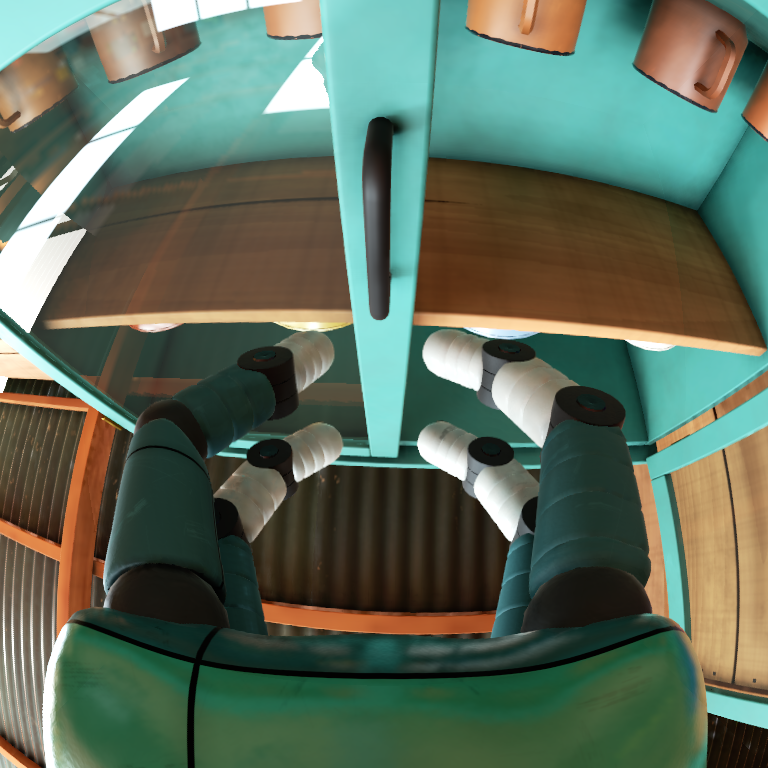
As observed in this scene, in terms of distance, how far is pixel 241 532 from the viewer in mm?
98

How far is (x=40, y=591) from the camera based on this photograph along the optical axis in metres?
0.94

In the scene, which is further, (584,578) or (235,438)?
(235,438)

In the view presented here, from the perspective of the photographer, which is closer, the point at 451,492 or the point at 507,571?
the point at 507,571

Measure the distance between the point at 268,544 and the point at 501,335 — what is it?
39.08 inches

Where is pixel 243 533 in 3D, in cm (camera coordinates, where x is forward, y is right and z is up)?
(10.0, -4.0, -4.3)

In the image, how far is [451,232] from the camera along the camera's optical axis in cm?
34.1

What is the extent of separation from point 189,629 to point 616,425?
8.3cm

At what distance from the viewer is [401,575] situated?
1.03m

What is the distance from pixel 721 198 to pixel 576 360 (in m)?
0.37

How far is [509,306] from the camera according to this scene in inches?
11.91

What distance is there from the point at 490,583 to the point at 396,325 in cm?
103.7

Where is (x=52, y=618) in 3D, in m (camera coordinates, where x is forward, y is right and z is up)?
(0.903, -1.307, -0.924)

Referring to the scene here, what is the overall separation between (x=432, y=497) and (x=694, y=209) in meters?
1.01

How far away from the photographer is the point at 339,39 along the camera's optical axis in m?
0.09

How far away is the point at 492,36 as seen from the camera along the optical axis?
16.7cm

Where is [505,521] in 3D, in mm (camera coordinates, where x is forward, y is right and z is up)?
(104, 36, -40)

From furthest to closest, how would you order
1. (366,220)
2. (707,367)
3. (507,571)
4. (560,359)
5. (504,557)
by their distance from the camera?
(504,557) > (560,359) > (707,367) > (366,220) > (507,571)

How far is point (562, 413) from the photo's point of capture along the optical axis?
0.08 metres

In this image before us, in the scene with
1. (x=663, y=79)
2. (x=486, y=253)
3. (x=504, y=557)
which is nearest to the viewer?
(x=663, y=79)

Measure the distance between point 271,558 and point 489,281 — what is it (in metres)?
1.05

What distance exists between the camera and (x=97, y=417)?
103.4 centimetres

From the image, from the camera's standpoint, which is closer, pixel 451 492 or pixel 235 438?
pixel 235 438
